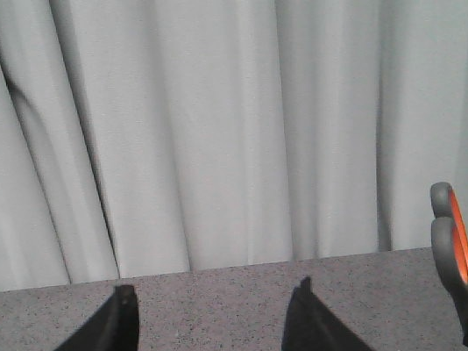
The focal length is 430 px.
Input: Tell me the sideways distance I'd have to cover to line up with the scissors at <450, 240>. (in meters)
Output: 0.144 m right, more or less.
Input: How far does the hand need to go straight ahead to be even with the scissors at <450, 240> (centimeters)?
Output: Something like 13.5 cm.
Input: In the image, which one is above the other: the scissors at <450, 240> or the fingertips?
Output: In the image, the scissors at <450, 240> is above the fingertips.
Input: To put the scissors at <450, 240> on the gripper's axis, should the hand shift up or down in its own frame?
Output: The gripper should go down.
